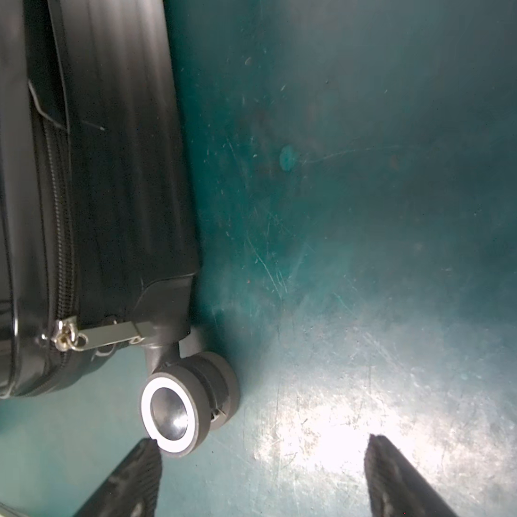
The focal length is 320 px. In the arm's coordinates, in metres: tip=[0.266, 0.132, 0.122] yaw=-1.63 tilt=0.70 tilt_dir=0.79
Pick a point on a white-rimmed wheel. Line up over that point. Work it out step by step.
White-rimmed wheel: at (170, 412)
Going straight down, the gripper lands at: (352, 367)
Offset right in the picture ≈ -0.107 m
Offset up in the picture ≈ -0.034 m
Picture right, in the arm's axes = (cos(yaw), sin(yaw)) = (cos(-1.63), sin(-1.63)) = (-0.059, -0.998)
Picture up, in the arm's axes = (-sin(yaw), cos(yaw)) = (0.998, -0.059)
Move = offset right × picture right + offset up × picture up = -0.107 × (-0.059, -0.998) + (-0.034) × (0.998, -0.059) = (-0.028, 0.109) m
Goal = tip + move = (0.266, 0.132) + (-0.028, 0.109) = (0.238, 0.241) m
Length of the move = √((-0.028)² + 0.109²) = 0.113 m
Already lined up (within 0.02 m)? 0.113 ≥ 0.02, so no
